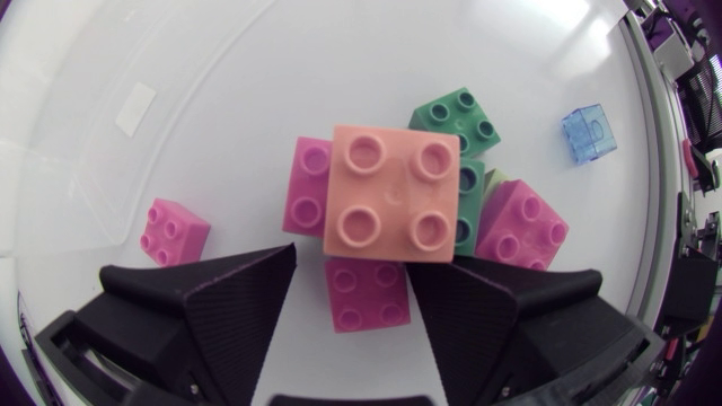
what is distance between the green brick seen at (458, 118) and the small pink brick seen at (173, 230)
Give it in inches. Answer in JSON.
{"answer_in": 5.7}
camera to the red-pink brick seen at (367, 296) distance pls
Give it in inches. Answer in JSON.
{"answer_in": 3.6}
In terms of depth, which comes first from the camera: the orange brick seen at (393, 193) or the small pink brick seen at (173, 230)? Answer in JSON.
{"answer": "orange brick"}
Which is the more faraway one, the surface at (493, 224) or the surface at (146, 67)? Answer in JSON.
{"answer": "surface at (146, 67)"}
